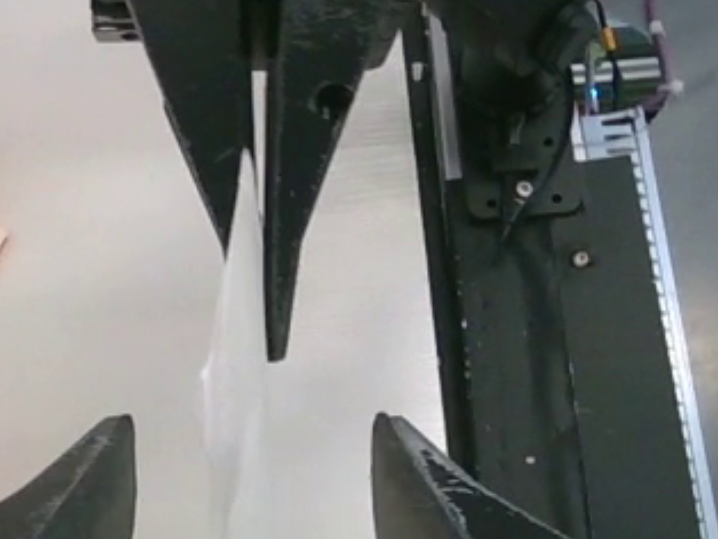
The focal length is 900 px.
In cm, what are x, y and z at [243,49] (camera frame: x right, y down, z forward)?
(-2.4, -4.4, 18.1)

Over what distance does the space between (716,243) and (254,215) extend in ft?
1.423

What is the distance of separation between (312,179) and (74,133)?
0.461 metres

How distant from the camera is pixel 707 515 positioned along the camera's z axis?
1.665 feet

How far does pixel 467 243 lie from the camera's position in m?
0.573

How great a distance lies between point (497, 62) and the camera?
1.765 ft

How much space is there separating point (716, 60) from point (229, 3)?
524 millimetres

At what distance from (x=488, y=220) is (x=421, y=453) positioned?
0.461 m

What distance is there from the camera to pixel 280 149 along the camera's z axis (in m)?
0.197

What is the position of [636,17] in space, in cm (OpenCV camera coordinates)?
(18.4, -16.8, 63.1)

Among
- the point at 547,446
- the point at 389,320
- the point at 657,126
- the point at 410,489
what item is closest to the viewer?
the point at 410,489

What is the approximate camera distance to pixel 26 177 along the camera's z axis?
605 mm

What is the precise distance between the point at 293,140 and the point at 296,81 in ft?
0.050

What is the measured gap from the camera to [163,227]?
0.588 meters

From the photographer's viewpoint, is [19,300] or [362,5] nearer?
[362,5]

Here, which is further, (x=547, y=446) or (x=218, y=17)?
(x=547, y=446)

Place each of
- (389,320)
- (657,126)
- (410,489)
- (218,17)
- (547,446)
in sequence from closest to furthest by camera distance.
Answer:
(410,489) < (218,17) < (547,446) < (389,320) < (657,126)

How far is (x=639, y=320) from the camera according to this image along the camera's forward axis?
550mm

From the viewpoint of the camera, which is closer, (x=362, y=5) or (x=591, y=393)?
(x=362, y=5)

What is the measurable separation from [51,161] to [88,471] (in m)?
0.540

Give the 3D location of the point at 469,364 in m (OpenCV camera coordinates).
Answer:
(0.065, 0.058, 0.544)

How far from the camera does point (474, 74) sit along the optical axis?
1.879 feet

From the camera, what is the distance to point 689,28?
2.055 ft
